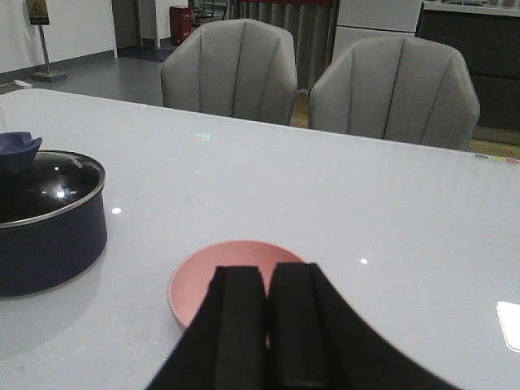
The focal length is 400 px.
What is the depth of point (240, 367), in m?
0.076
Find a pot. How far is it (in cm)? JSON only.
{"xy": [53, 227], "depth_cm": 38.9}
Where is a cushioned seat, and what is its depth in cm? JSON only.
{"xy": [233, 69], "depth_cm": 133.2}
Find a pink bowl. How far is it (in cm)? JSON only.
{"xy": [190, 279], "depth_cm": 39.1}
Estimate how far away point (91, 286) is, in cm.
43.1
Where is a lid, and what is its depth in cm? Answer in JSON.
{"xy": [60, 180], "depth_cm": 42.8}
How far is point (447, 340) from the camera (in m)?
0.389
